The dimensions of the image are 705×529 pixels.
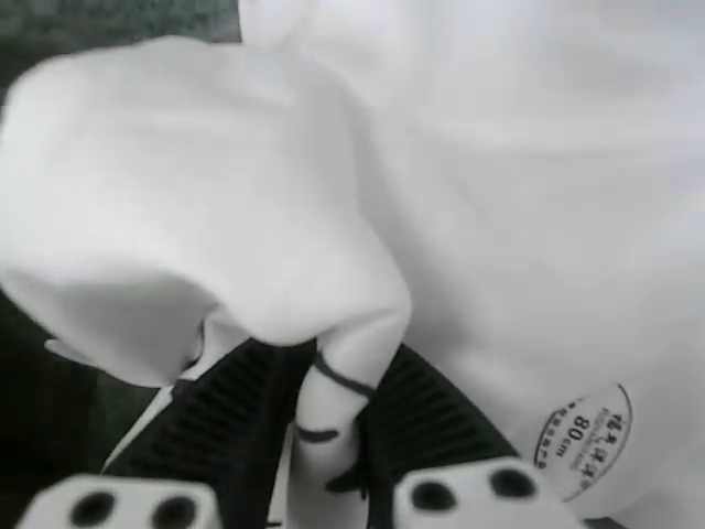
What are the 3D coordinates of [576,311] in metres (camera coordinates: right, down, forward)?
(0.064, 0.015, 0.140)

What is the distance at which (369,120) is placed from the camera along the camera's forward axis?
139mm

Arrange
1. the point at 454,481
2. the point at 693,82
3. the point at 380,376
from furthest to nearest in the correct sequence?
the point at 693,82, the point at 380,376, the point at 454,481

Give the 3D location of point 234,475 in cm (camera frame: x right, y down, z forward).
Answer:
(-1.9, 3.7, 8.5)

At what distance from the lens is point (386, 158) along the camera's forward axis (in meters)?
0.14

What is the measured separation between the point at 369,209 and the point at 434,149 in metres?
0.03

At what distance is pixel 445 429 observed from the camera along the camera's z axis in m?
0.09

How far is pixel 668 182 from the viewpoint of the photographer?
0.14 m

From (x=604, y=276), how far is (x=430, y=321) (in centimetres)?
5.0

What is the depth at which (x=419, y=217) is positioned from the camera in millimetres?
139

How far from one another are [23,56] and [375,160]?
0.09 m

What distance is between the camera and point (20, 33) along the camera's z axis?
0.12 metres

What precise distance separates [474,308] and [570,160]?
4.9 cm

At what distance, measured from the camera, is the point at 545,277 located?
0.459ft

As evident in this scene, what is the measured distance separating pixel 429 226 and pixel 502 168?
2.7 centimetres

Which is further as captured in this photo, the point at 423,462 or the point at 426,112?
the point at 426,112

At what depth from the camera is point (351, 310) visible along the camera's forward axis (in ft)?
0.32

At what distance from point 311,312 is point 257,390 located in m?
0.02

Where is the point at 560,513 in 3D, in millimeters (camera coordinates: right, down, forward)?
(32, 38, 74)

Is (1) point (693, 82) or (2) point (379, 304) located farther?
(1) point (693, 82)

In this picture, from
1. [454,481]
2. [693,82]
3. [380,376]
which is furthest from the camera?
[693,82]

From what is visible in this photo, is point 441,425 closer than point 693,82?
Yes

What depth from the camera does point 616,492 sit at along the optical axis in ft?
0.47
